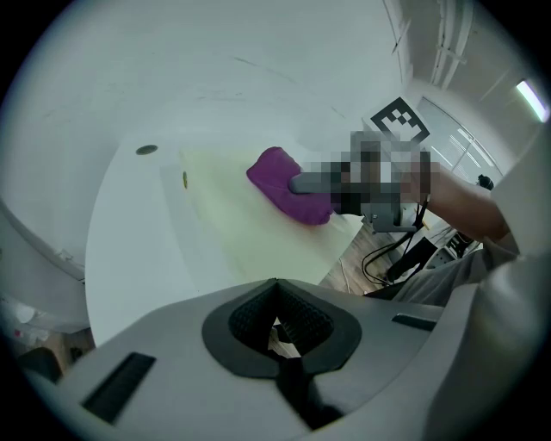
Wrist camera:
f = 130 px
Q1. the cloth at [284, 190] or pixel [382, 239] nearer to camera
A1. The cloth at [284, 190].

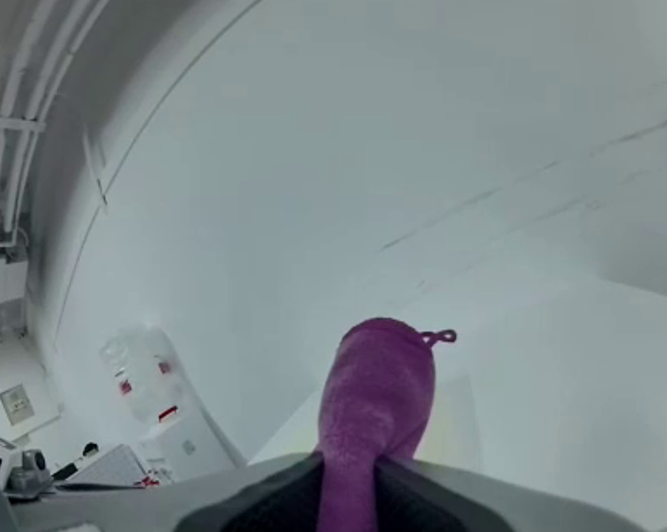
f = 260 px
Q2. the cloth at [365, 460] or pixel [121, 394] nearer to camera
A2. The cloth at [365, 460].

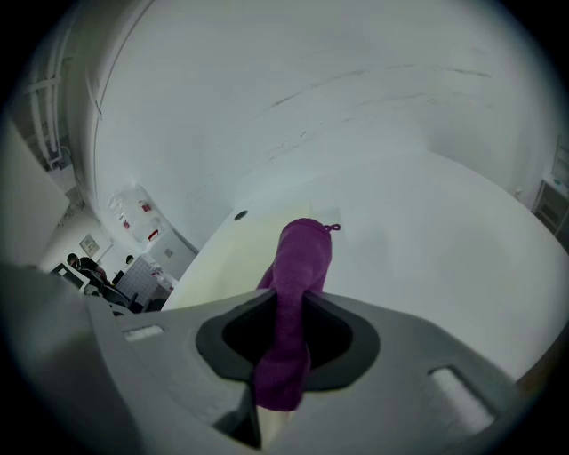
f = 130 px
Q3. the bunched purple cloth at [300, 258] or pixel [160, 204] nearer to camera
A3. The bunched purple cloth at [300, 258].

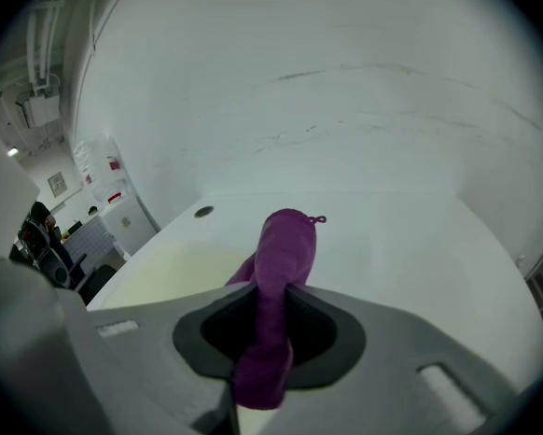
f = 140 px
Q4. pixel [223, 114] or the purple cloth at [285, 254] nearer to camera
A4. The purple cloth at [285, 254].

